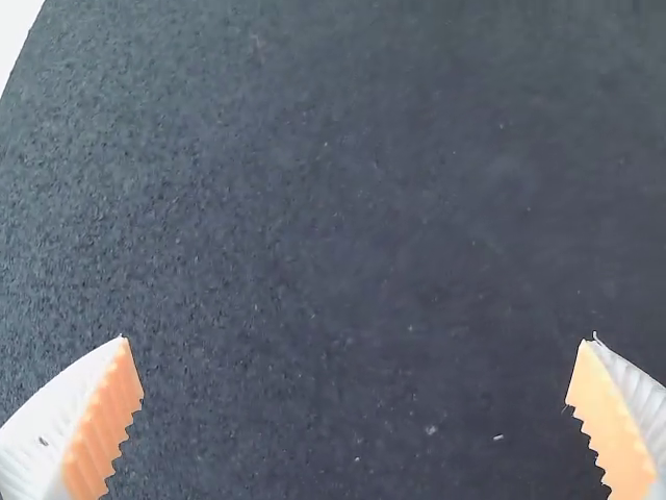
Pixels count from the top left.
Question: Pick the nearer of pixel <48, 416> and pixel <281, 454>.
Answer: pixel <48, 416>

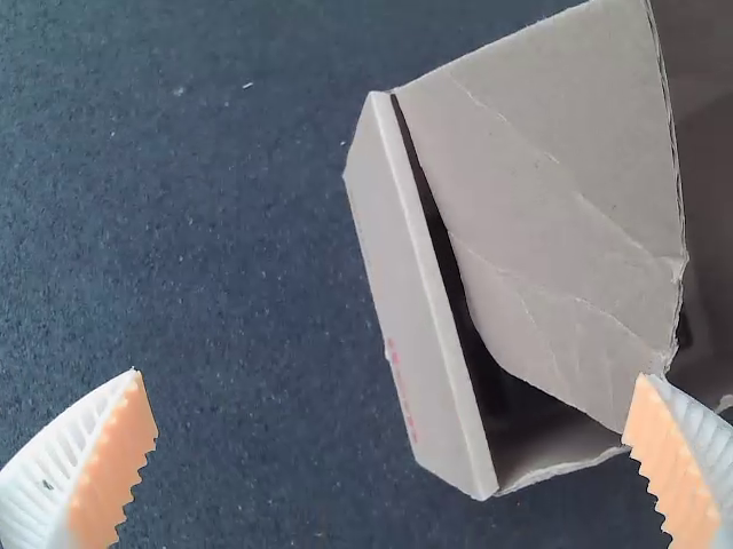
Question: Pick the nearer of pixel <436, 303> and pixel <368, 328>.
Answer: pixel <436, 303>

